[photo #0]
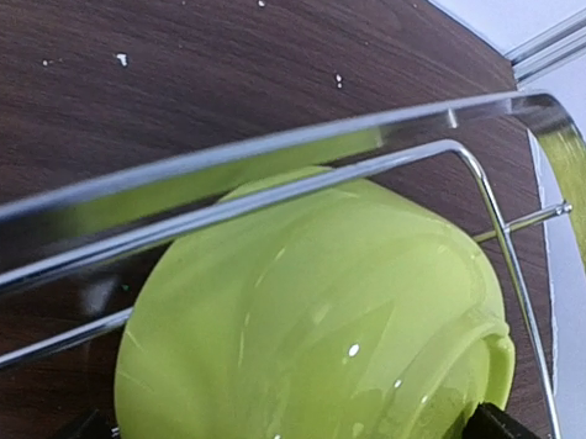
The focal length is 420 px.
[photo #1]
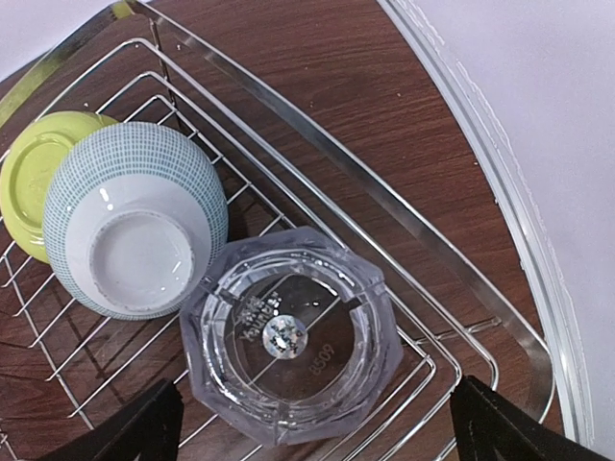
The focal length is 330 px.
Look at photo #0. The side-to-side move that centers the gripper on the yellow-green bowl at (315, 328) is 0.004 m to the right.
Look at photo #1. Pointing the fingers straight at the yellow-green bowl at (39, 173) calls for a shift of 0.161 m to the left and 0.060 m up.
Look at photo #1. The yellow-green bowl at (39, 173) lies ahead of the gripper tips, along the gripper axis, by 0.079 m.
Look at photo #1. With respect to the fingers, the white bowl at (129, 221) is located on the left.
